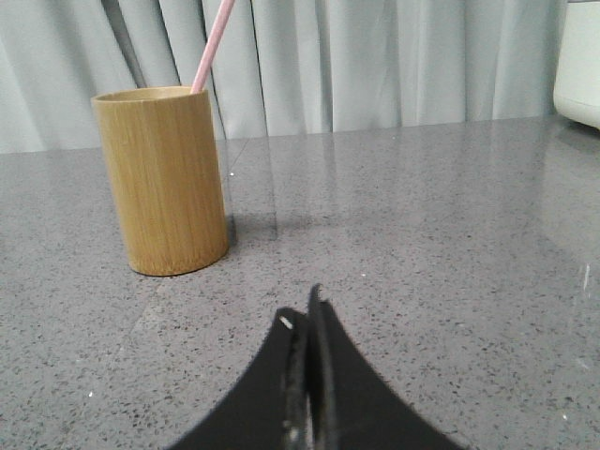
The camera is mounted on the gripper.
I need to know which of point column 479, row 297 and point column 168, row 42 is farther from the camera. Looks like point column 168, row 42.
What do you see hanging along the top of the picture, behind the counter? It looks like a pale, pleated curtain.
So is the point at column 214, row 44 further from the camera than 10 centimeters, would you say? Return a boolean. True
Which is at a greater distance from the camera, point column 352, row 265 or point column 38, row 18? Point column 38, row 18 sits farther back.
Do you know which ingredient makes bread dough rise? Usually yeast.
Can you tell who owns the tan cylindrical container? No, I can't tell who owns it from the photo.
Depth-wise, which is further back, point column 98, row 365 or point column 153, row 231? Looks like point column 153, row 231.
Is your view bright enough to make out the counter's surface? Yes, it's well lit.
